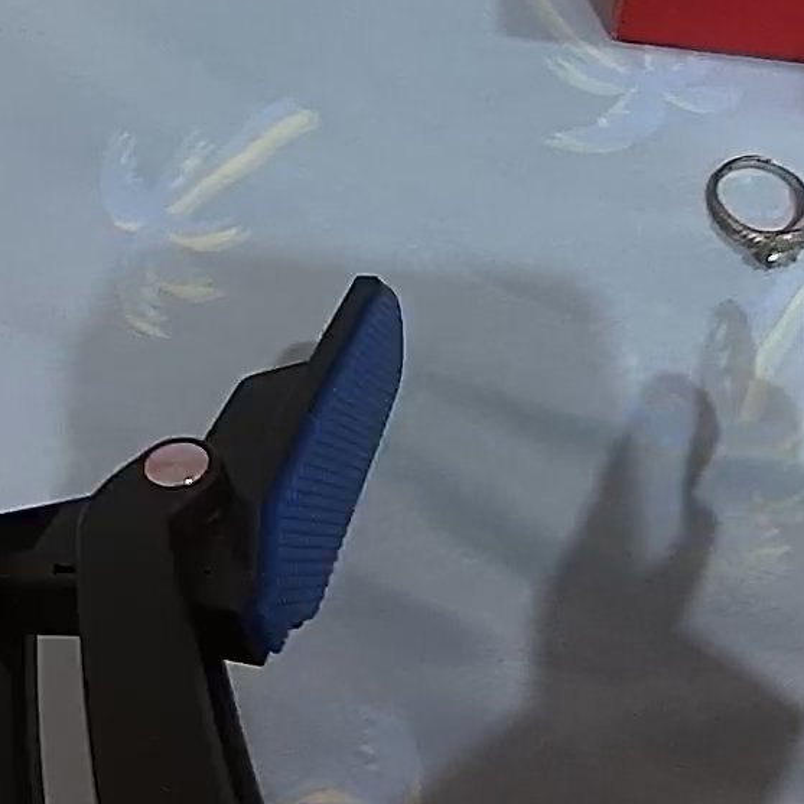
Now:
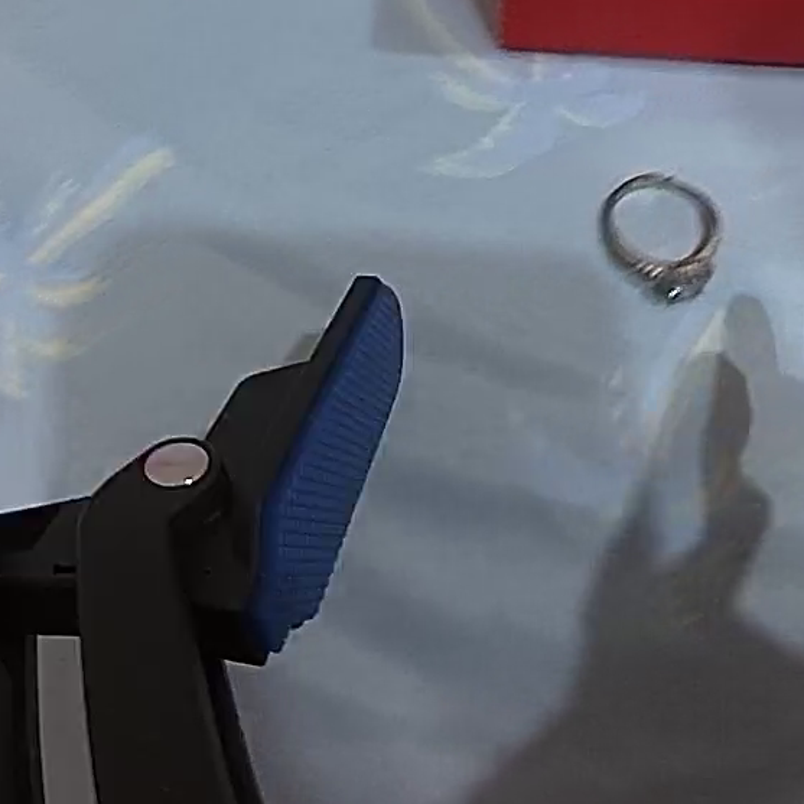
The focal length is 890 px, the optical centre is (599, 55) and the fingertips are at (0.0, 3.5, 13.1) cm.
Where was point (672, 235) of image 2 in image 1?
[769, 209]
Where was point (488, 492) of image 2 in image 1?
[602, 432]
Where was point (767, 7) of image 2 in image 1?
out of view
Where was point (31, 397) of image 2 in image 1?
[172, 337]
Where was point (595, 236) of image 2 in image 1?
[702, 207]
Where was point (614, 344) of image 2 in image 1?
[717, 302]
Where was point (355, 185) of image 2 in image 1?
[482, 155]
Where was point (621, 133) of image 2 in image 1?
[723, 119]
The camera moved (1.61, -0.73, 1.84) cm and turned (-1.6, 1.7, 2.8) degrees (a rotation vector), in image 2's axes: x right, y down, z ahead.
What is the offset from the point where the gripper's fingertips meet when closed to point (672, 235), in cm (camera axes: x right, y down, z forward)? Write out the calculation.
Match in image 1: (769, 209)
Lens distortion: small
Corrected for the turn = (769, 209) rotated by (1.6, -1.7, -2.8) degrees = (748, 175)
Parallax in x = 748 - 672 = 76 px
Pixels from centre = 748 - 599 = 149 px
Depth = (focal length * move right - pixels from centre * move ahead) / parallax = (890 * 1.61 - 149 * 1.84) / 76 = (1432.9 - 274.16) / 76 = 1158.74 / 76 = 15.2 cm
Right of the camera = (x - centre x) * depth / focal length = (672 - 599) * 15.2 / 890 = 1.2 cm
Down from the camera = (y - centre y) * depth / focal length = (235 - 55) * 15.2 / 890 = 3.1 cm
Offset = (right, down, depth) - fingertips = (1.2, 3.1, 15.2) - (0.0, 3.5, 13.1) = (1.2, -0.4, 2.1) cm
Between the fingers? no
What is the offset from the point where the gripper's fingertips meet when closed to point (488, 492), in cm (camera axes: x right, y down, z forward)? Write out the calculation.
Match in image 1: (602, 432)
Lens distortion: too large to triangulate
Estimated depth: about 12.0 cm
Right of the camera: about -1.7 cm
Down from the camera: about 6.5 cm
Offset = (right, down, depth) - fingertips = (-1.7, 6.5, 12.0) - (0.0, 3.5, 13.1) = (-1.7, 3.0, -1.1) cm
Between the fingers? no
